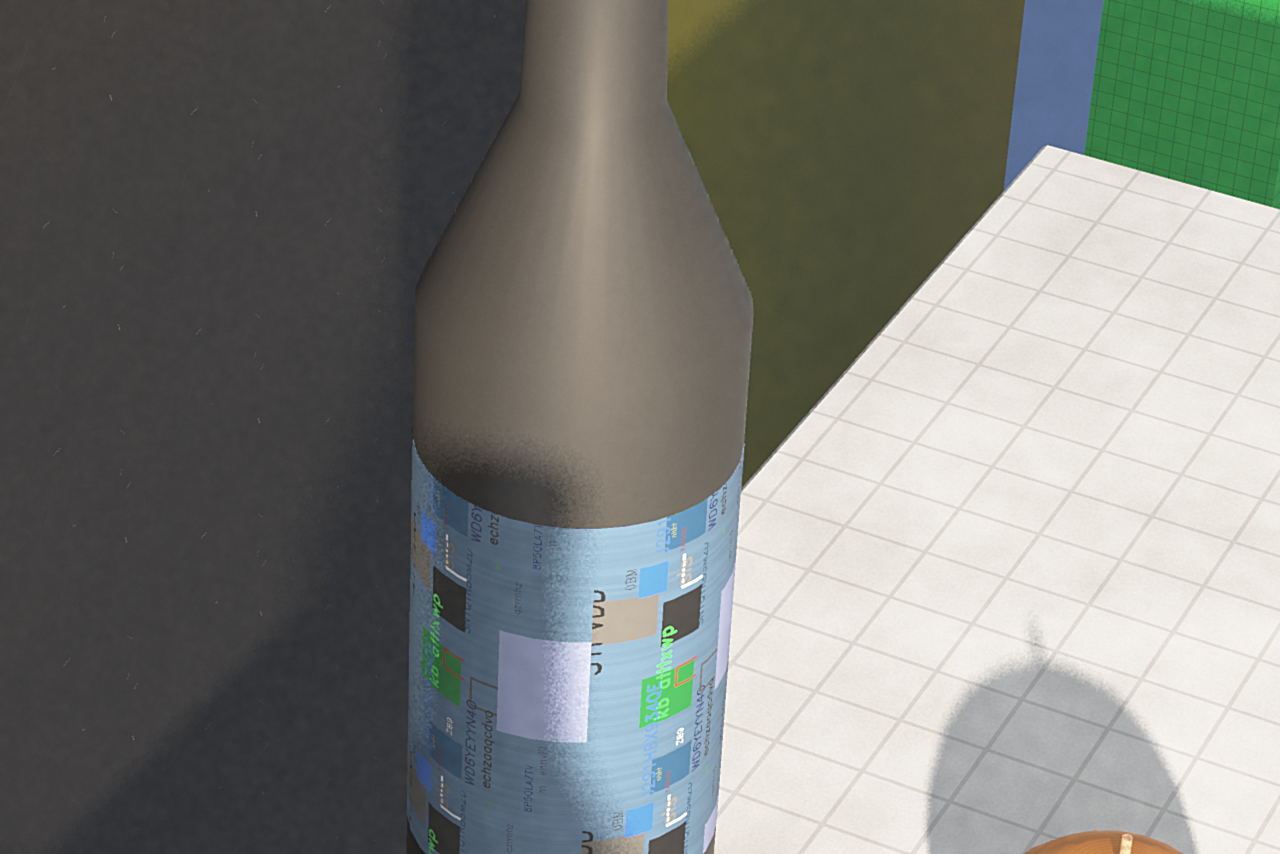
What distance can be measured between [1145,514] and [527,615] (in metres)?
0.32

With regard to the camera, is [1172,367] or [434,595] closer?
[434,595]

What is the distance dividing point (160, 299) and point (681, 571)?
1.242ft

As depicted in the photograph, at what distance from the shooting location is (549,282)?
820mm

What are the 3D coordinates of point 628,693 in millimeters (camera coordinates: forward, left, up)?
(872, 3, -61)

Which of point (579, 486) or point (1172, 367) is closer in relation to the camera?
point (579, 486)

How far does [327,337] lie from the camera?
4.302 feet

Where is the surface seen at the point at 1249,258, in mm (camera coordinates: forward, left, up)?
(1249, -199, 55)

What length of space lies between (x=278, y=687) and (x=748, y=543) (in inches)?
12.08

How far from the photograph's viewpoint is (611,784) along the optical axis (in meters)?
0.89

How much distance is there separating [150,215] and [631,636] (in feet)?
1.19

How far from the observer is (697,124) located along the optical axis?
6.990 ft

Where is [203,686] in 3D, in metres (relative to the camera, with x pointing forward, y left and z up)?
(1.302, 0.149, -0.089)

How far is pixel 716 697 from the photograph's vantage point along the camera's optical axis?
0.90 m

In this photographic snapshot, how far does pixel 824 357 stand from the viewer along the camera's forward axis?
2.45m

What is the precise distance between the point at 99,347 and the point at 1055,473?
0.29 meters

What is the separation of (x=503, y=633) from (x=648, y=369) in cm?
7.7

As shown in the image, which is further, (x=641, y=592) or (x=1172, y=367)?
(x=1172, y=367)

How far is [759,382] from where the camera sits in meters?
2.35

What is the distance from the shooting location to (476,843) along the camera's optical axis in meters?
0.90

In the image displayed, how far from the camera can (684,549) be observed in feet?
2.81
